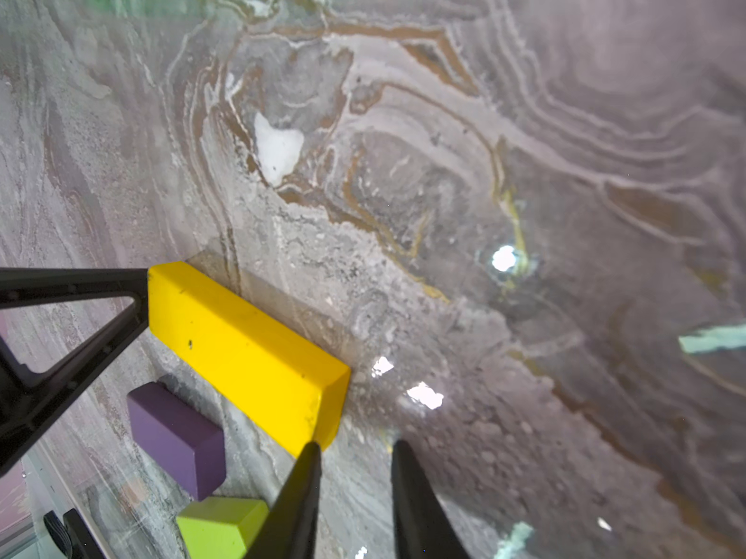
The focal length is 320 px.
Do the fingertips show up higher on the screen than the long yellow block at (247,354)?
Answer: nope
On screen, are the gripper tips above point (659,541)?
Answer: yep
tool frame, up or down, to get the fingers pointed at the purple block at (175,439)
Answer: down
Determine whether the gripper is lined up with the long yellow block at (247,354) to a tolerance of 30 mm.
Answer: nope
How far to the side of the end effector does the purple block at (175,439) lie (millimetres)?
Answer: left: 81 mm
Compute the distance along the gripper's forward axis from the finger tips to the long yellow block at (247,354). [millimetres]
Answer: about 19 mm
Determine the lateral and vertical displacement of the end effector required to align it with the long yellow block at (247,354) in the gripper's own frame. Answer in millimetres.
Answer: left: 35 mm, up: 21 mm
